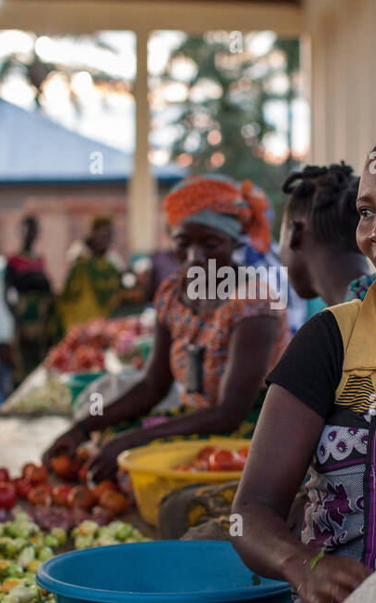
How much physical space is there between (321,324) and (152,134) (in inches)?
574

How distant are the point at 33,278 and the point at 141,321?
2004mm

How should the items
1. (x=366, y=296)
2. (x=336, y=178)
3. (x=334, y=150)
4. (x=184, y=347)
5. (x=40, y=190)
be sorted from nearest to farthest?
(x=366, y=296) < (x=336, y=178) < (x=184, y=347) < (x=334, y=150) < (x=40, y=190)

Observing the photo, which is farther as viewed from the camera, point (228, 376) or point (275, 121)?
point (275, 121)

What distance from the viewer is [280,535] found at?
1.84 m

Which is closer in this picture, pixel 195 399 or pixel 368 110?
pixel 195 399

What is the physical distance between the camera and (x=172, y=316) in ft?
12.9

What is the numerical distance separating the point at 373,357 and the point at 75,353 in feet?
16.8

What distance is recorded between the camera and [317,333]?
1.98 meters

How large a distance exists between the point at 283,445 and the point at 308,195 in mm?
1391

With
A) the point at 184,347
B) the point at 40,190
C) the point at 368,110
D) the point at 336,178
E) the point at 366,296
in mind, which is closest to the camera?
the point at 366,296

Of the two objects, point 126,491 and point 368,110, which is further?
point 368,110

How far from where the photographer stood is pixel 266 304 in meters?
3.53

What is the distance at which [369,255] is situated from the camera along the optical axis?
1968 mm

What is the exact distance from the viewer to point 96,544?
305 cm

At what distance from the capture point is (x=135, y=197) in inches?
653

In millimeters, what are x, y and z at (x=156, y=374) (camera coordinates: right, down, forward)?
(-102, 241, 4073)

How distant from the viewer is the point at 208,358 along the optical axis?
375cm

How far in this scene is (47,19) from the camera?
16.3 metres

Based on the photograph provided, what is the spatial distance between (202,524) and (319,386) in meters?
0.87

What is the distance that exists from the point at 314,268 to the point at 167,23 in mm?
13518

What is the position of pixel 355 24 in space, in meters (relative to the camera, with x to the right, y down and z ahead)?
(1.58, -2.63, 11.78)

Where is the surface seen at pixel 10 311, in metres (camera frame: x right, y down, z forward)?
(-1.43, 0.08, 10.09)
